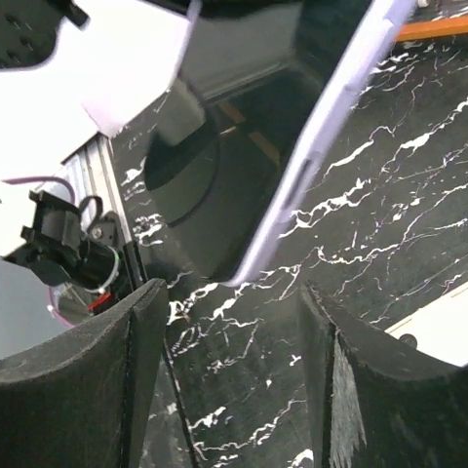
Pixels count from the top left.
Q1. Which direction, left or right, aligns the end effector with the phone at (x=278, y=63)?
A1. Right.

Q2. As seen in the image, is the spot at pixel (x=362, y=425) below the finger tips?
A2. Yes.

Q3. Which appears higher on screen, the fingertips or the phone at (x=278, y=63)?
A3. The phone at (x=278, y=63).

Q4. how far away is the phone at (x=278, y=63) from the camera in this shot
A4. Roughly 12.3 cm.

